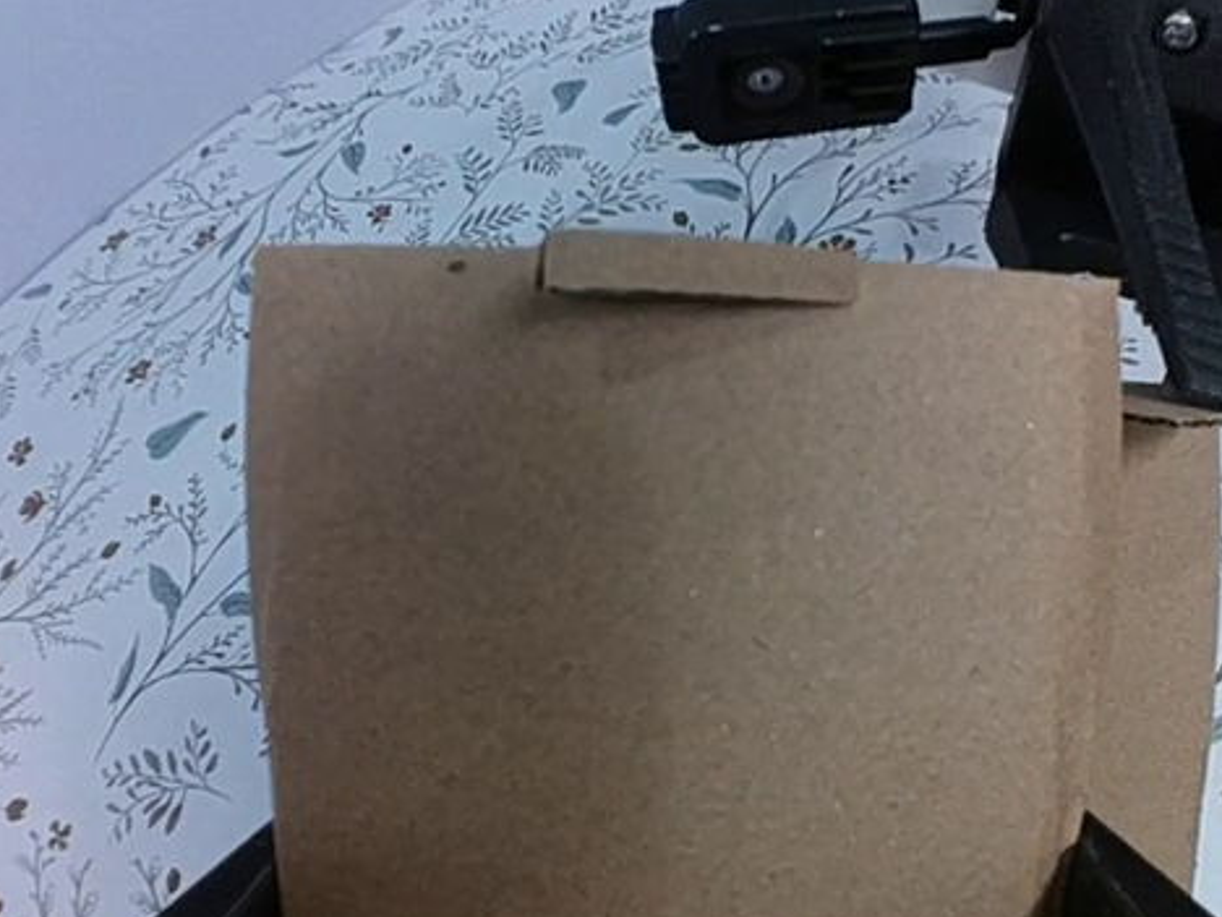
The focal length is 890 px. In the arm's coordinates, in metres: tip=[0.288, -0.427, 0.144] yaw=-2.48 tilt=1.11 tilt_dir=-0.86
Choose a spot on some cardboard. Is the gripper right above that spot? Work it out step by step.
Cardboard: at (727, 599)
Where the gripper would land: (685, 856)
Error right in the image ≈ 0.008 m
Error up in the image ≈ 0.017 m
Image right, in the arm's axes = (cos(yaw), sin(yaw)) = (cos(-2.48), sin(-2.48)) = (-0.789, -0.614)
Image up, in the arm's axes = (-sin(yaw), cos(yaw)) = (0.614, -0.789)
Move = error right × image right + error up × image up = 0.008 × (-0.789, -0.614) + 0.017 × (0.614, -0.789) = (0.004, -0.018) m
Target = tip + move = (0.288, -0.427) + (0.004, -0.018) = (0.292, -0.445) m
Length of the move = √(0.004² + (-0.018)²) = 0.018 m
Lined up (within 0.02 m)? 0.018 < 0.02, so yes
